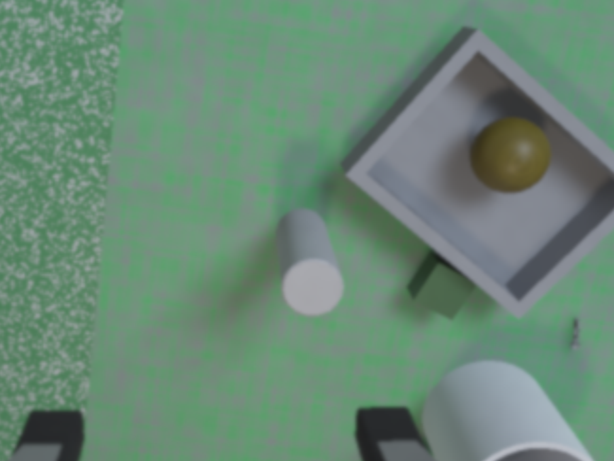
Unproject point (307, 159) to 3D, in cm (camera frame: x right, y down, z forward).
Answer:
(0.0, -4.0, 41.3)

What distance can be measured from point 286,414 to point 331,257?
0.15m

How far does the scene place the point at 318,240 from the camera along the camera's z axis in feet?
1.22

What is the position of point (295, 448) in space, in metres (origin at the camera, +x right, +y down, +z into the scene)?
(-0.008, 0.137, 0.472)

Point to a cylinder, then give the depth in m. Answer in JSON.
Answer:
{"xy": [307, 263], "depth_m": 0.345}

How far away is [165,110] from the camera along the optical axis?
15.66 inches

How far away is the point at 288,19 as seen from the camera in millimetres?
388

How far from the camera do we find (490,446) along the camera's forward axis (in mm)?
391

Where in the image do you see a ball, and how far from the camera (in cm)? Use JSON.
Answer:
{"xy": [511, 155], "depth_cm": 37.8}

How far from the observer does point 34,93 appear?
0.39 metres

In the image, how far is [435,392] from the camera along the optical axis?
0.46 m

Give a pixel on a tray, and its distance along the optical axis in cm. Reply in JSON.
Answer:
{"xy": [478, 216], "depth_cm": 42.8}

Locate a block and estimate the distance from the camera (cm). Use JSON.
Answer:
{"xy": [441, 286], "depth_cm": 42.2}

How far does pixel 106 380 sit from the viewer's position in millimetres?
448

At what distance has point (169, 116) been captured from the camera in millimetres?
399
